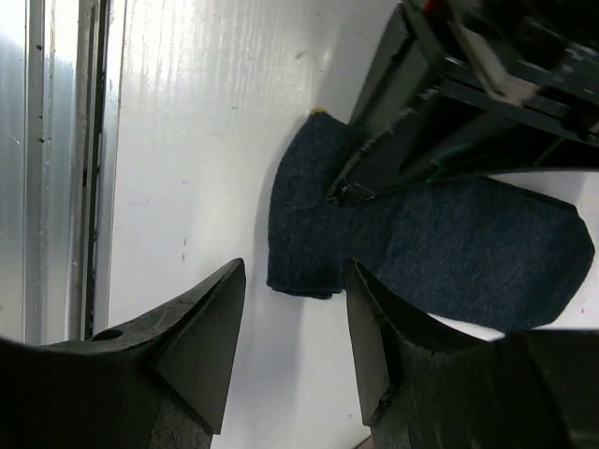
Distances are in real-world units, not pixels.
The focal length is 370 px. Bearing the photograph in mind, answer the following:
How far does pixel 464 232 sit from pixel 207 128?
144 millimetres

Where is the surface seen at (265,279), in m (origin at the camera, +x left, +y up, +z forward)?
(0.022, -0.030, 0.193)

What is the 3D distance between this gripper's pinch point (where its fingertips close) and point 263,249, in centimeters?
4.4

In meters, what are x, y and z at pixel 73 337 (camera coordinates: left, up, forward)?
(0.116, -0.057, 0.180)

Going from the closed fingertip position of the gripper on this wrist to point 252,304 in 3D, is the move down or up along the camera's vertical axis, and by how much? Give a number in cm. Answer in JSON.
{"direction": "down", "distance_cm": 2.5}

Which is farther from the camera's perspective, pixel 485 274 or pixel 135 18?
pixel 485 274

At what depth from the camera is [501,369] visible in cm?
3.5

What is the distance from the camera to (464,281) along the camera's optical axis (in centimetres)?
21.2

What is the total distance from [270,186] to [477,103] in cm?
10.2

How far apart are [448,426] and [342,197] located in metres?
0.130

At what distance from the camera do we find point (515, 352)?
0.033 m

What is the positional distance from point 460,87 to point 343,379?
17.2cm

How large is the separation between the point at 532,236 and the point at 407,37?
0.148 m

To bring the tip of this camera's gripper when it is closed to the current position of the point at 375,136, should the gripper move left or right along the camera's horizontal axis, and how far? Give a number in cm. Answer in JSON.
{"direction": "right", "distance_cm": 3.0}

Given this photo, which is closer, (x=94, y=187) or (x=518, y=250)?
(x=94, y=187)

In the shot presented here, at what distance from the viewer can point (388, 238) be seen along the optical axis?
0.630ft

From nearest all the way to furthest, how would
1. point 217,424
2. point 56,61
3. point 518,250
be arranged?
point 217,424
point 56,61
point 518,250

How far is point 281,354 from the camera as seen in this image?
0.669ft

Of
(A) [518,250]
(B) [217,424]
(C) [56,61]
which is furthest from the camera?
(A) [518,250]

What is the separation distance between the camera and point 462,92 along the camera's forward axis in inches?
4.25

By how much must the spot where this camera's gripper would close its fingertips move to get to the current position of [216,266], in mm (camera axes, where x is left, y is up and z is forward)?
(41, -4, 37)

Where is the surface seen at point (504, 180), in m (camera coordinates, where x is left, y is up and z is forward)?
(-0.111, 0.024, 0.206)

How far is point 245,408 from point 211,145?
0.146m

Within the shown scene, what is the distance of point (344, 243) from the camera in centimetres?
18.7

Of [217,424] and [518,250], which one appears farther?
[518,250]

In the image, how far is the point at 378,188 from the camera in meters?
0.166

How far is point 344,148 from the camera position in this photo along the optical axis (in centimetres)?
16.7
